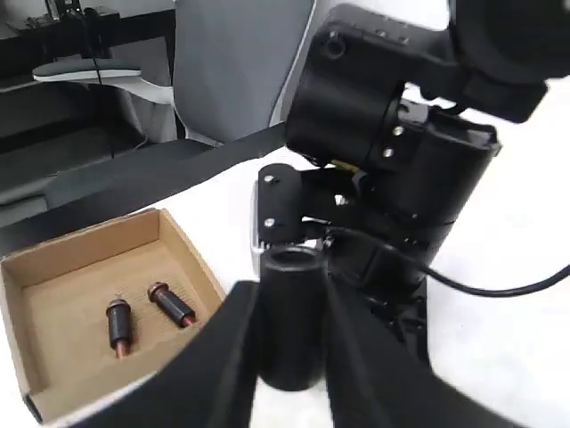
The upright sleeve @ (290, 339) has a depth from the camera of 11 centimetres.
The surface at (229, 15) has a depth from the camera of 98 centimetres.
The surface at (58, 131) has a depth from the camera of 202 centimetres.
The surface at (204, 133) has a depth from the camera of 117 centimetres.
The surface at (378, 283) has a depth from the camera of 26 centimetres.
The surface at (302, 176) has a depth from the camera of 26 centimetres.
